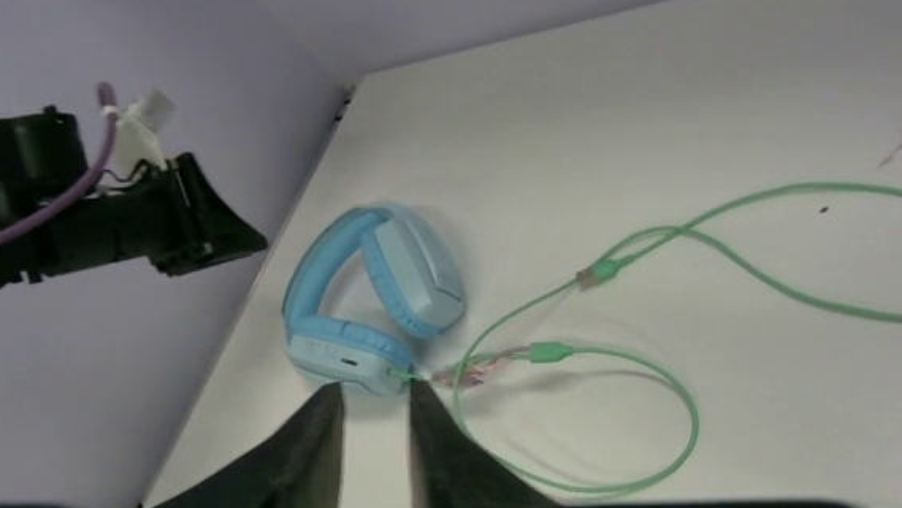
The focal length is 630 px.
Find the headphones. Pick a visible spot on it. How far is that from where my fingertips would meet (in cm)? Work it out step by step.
Where the fingertips would meet: pixel (375, 395), depth ≈ 14.9 cm
Headphones: pixel (411, 265), depth ≈ 50.9 cm
Ahead = object depth - fingertip depth = 50.9 - 14.9 = 36.0 cm
Right of the fingertips ≈ 1.6 cm
Down from the fingertips ≈ -5.8 cm
Total distance = √(ahead² + right² + down²) = √(36.0² + 1.6² + (-5.8)²) = 36.5 cm
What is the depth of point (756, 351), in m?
0.37
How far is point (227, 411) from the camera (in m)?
0.72
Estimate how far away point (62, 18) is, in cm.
70.2
